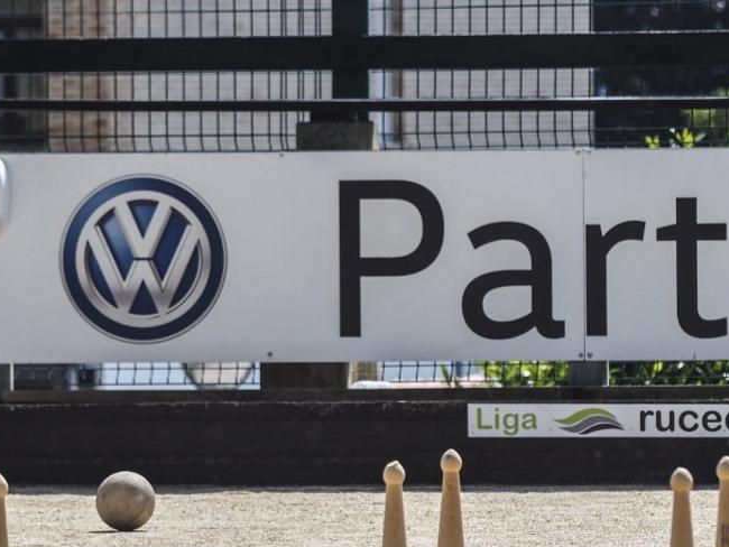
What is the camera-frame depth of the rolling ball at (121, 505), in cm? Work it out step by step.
Opposite edges: (125, 470), (125, 532)
Real span across the view ≈ 31.5 cm
Span in pixels = 532 - 470 = 62 px
Focal length ≈ 4190 px
Distance from the camera = focal length × real span / span in pixels = 4190 × 31.5 / 62 = 2128.8 cm
